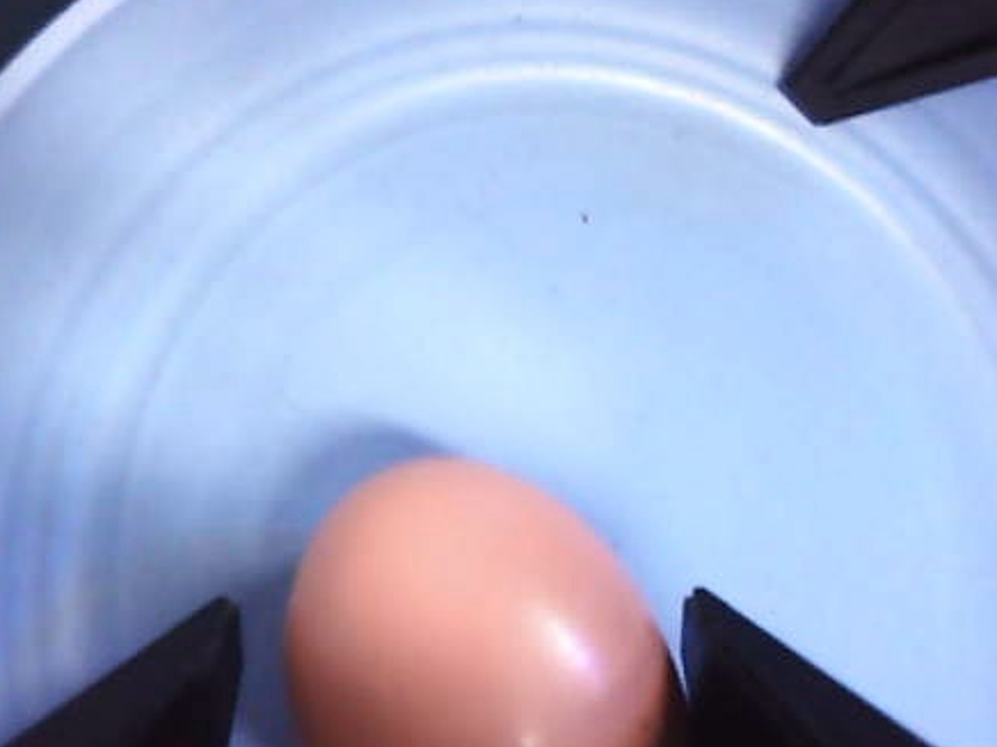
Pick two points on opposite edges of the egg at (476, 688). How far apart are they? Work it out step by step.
Actual span ≈ 4.5 cm
Endpoints: (289, 688), (680, 688)
Span in pixels = 680 − 289 = 391 px
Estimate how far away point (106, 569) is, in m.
0.149
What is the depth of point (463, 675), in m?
0.110
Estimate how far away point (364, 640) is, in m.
0.115
